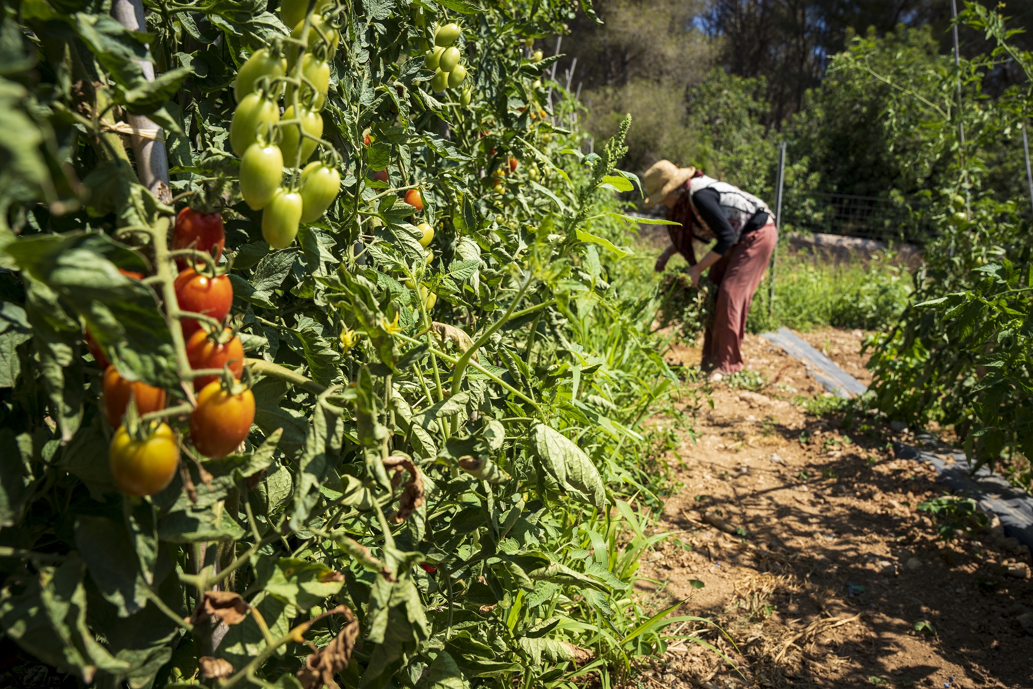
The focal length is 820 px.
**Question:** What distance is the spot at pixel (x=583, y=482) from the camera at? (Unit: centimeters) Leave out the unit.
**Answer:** 82.7

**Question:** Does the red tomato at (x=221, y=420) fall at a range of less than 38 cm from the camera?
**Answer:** Nope.

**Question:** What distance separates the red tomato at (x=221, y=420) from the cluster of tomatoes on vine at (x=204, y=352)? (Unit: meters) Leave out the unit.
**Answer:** 0.055

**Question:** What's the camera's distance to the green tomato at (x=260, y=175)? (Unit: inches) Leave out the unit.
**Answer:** 25.5

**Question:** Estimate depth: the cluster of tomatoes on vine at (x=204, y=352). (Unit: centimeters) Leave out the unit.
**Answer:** 64.2

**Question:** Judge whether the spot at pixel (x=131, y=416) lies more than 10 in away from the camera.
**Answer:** Yep.

